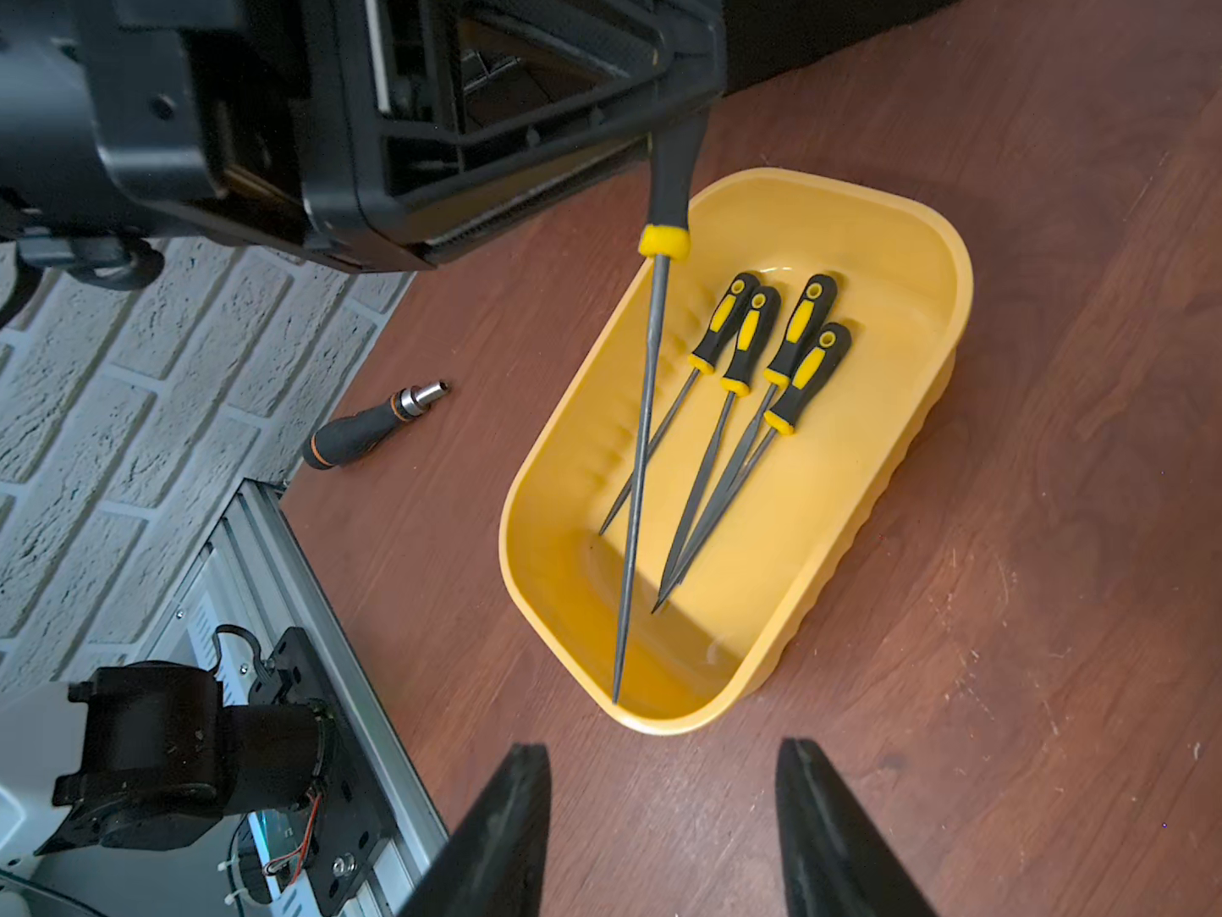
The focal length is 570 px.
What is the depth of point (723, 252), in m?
0.33
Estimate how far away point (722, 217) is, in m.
0.32
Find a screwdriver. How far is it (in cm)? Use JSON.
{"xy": [820, 365], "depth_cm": 29.8}
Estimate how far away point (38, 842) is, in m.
0.28
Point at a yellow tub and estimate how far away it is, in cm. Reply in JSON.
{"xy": [780, 223], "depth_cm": 31.4}
